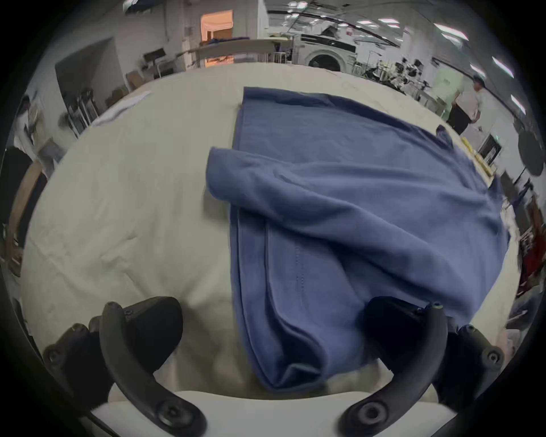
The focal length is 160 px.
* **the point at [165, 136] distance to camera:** 0.133 meters
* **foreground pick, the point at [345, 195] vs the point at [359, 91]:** the point at [345, 195]
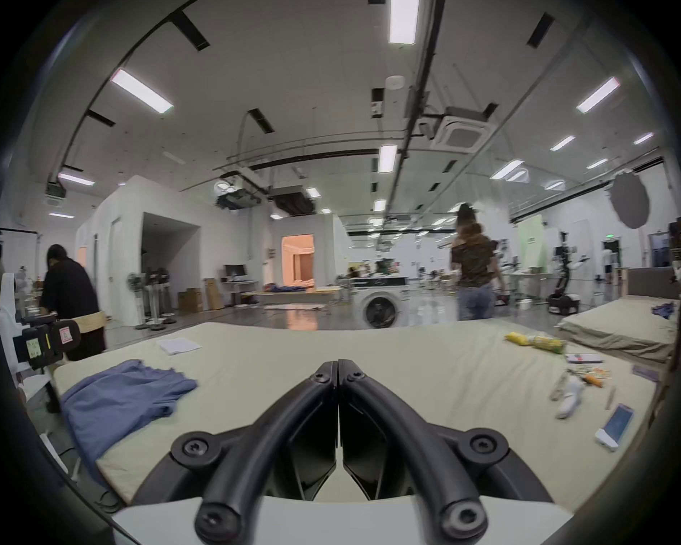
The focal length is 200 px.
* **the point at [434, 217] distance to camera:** 8.409 meters
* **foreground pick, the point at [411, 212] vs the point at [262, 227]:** the point at [262, 227]
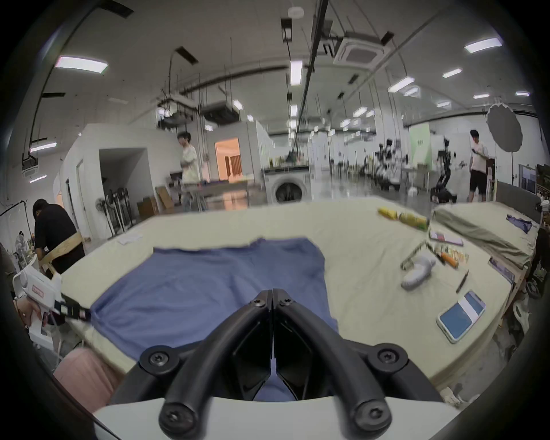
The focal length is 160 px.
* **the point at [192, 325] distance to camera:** 0.269 meters
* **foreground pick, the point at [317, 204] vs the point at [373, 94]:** the point at [317, 204]
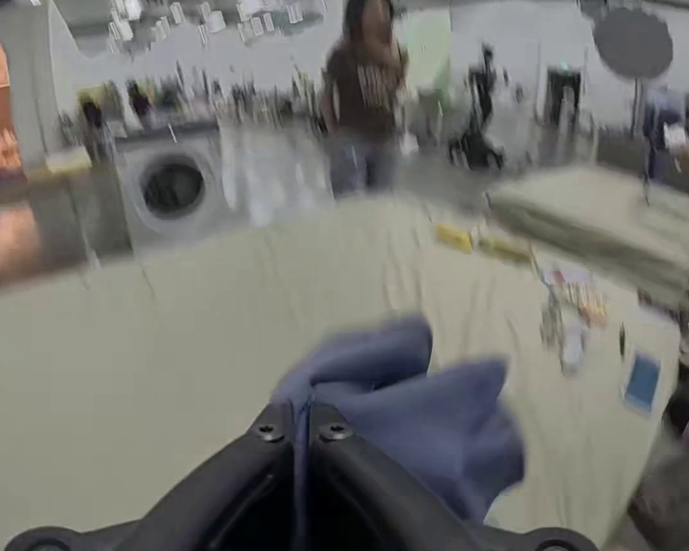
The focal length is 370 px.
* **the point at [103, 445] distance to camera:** 0.396 meters
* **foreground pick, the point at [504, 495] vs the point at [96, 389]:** the point at [504, 495]
